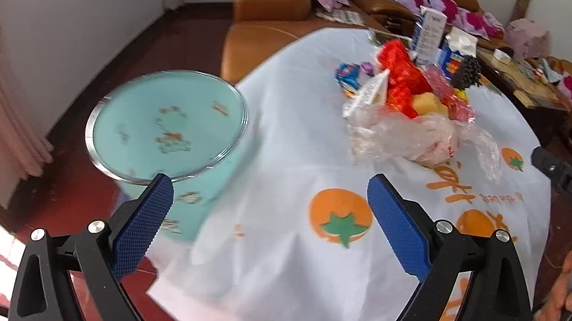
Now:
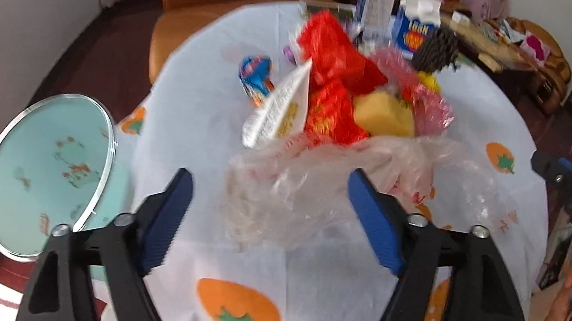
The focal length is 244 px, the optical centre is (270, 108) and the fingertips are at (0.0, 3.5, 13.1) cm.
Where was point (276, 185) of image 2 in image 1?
[378, 126]
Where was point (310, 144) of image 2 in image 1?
[391, 112]
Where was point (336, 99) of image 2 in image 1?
[403, 93]
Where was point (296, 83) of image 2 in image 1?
[379, 81]
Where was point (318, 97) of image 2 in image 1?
[391, 92]
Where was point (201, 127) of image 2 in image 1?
[316, 103]
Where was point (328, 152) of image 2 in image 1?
[401, 117]
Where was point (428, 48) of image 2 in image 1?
[460, 70]
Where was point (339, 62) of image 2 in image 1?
[405, 72]
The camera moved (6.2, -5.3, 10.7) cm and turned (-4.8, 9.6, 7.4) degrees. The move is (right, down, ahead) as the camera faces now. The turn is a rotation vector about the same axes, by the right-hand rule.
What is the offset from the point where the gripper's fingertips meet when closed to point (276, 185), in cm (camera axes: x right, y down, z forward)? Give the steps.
Match in image 1: (378, 126)
Lens distortion: small
With the camera's turn undone = (378, 126) rotated by (4.8, -9.6, -7.4) degrees = (332, 94)
Parallax in y = 94 − 185 = -91 px
Pixels from centre = 94 − 108 = -14 px
Depth = (focal length × move down − pixels from centre × move ahead) ÷ parallax = (244 × (-5.3) − (-14) × 10.7) ÷ (-91) = (-1293.2 − (-149.8)) ÷ (-91) = -1143.4 ÷ (-91) = 12.6 cm
Right of the camera ≈ 0.4 cm
Down from the camera ≈ 4.1 cm
From the fingertips = (right, down, depth) − fingertips = (0.4, 4.1, 12.6) − (0.0, 3.5, 13.1) = (0.4, 0.6, -0.5) cm
Between the fingers? yes
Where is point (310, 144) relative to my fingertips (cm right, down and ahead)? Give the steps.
Match in image 1: (391, 112)
Lens distortion: small
With the camera's turn undone = (391, 112) rotated by (4.8, -9.6, -7.4) degrees = (342, 80)
Parallax in y = 80 − 144 = -64 px
Pixels from centre = 80 − 108 = -28 px
Depth = (focal length × move down − pixels from centre × move ahead) ÷ parallax = (244 × (-5.3) − (-28) × 10.7) ÷ (-64) = (-1293.2 − (-299.6)) ÷ (-64) = -993.6 ÷ (-64) = 15.5 cm
Right of the camera = (x − centre x) × depth ÷ focal length = (310 − 270) × 15.5 ÷ 244 = 2.5 cm
Down from the camera = (y − centre y) × depth ÷ focal length = (144 − 108) × 15.5 ÷ 244 = 2.3 cm
From the fingertips = (right, down, depth) − fingertips = (2.5, 2.3, 15.5) − (0.0, 3.5, 13.1) = (2.5, -1.2, 2.4) cm
Between the fingers? no
